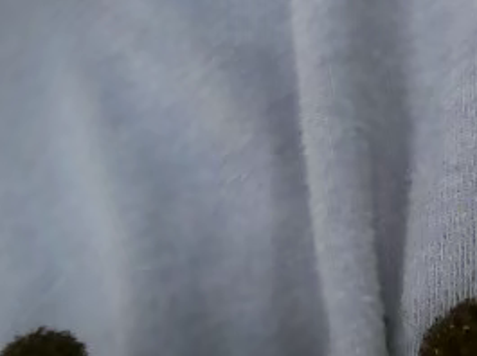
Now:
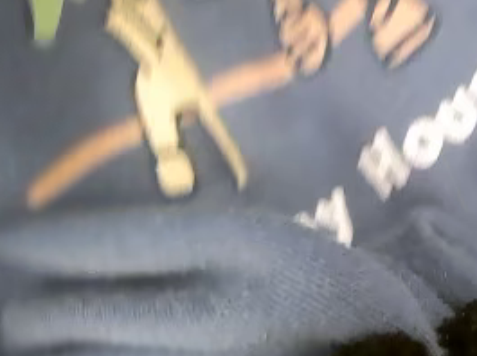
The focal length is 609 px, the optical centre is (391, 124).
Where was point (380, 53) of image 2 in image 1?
out of view
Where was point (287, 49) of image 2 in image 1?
out of view
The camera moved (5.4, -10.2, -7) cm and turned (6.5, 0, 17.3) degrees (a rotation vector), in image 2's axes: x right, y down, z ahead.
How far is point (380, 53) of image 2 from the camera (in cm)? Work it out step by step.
Same point in image 1: out of view, so can't triangulate
Depth ≈ 12.5 cm
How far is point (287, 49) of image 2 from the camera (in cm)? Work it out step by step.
Same point in image 1: out of view, so can't triangulate
Depth ≈ 13.0 cm
